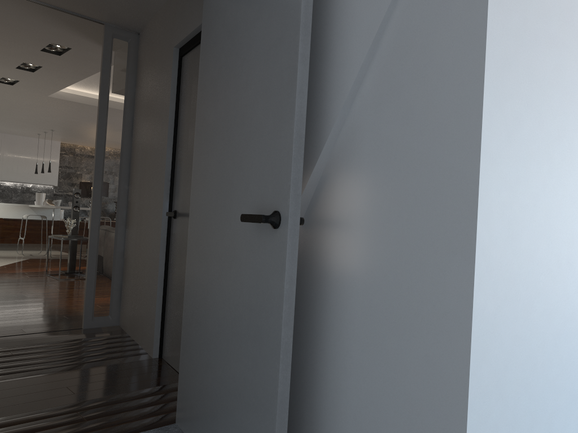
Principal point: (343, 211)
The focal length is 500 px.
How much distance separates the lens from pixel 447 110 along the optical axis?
127cm

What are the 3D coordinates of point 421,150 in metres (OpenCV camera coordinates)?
(0.21, -0.17, 1.34)

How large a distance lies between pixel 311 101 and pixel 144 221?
2445mm

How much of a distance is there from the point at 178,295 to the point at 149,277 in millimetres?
503

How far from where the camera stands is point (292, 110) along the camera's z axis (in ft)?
5.15

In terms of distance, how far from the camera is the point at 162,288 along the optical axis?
333 cm

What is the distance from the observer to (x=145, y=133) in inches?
151

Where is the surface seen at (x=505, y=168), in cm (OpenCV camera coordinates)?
(40, -11, 123)

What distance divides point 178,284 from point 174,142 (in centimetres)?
96

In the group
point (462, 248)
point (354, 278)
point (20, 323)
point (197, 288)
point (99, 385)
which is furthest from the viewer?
point (20, 323)

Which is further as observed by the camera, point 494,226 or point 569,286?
point 569,286

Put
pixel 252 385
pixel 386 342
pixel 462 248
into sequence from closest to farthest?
1. pixel 462 248
2. pixel 386 342
3. pixel 252 385

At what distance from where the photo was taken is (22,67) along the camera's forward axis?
18.4ft

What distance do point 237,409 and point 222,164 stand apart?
94 centimetres

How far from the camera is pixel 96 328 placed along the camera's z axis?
13.3ft

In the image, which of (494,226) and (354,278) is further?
(354,278)

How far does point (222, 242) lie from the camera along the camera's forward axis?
197 cm

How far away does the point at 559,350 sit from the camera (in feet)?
4.56

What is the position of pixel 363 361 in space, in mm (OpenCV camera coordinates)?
(60, 449, 1482)

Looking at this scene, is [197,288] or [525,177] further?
[197,288]

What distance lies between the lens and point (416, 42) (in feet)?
4.53

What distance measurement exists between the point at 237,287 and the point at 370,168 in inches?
27.4

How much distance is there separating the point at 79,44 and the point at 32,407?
3.52 metres
